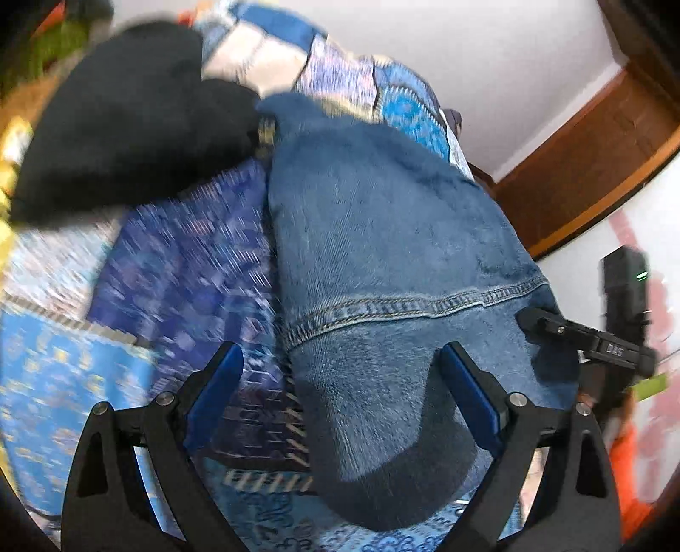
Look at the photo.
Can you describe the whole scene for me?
A gripper with black fingers and blue inner pads reaches over a patchwork cover made of mostly blue patterned pieces. A rounded blue denim item with a stitched seam across it lies in the middle, with a black cloth-like item at the upper left. Pale walls and a brown wooden panel are visible in the background.
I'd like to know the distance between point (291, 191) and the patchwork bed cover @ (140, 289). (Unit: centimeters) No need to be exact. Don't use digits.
fifteen centimetres
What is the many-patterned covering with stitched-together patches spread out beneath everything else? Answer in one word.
Quilt
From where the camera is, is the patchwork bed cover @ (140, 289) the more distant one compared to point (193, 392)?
yes
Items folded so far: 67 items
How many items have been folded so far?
67 items
